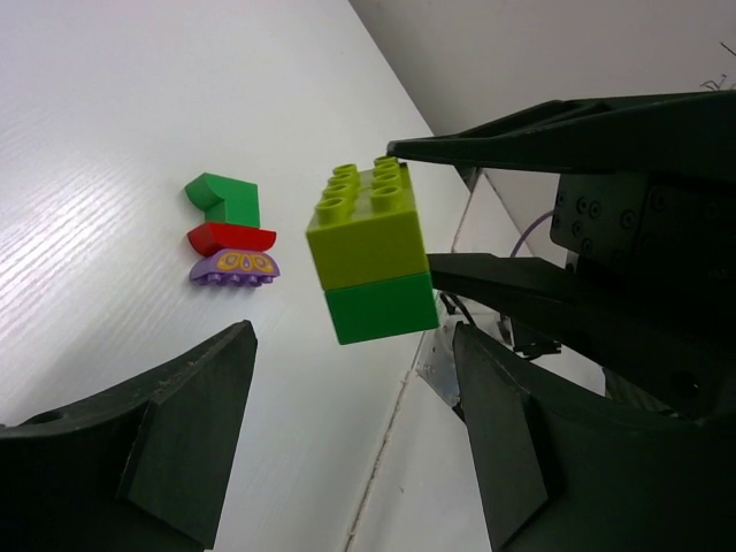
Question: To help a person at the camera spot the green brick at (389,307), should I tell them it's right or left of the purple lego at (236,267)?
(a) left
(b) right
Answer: (b)

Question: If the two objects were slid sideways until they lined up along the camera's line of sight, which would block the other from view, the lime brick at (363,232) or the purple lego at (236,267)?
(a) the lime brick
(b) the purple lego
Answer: (a)

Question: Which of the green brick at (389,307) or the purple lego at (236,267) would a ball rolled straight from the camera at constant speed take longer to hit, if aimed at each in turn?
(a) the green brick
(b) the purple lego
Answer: (b)

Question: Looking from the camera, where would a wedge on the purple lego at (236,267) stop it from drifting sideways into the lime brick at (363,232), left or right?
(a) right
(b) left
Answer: (a)

